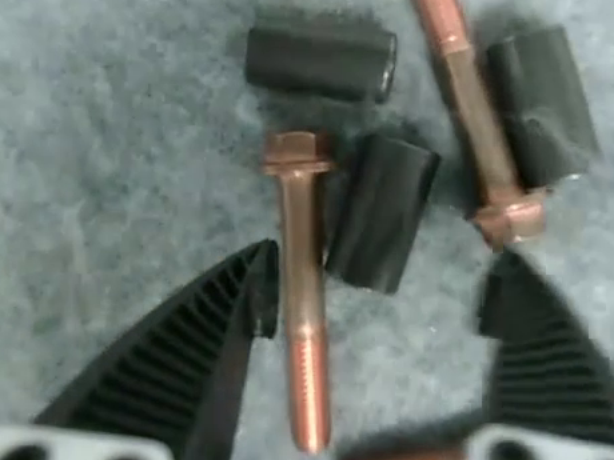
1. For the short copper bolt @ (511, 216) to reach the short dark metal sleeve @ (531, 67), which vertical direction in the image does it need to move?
up
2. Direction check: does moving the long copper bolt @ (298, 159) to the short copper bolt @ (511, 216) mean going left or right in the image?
right
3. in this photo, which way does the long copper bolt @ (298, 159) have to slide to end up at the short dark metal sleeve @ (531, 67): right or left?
right
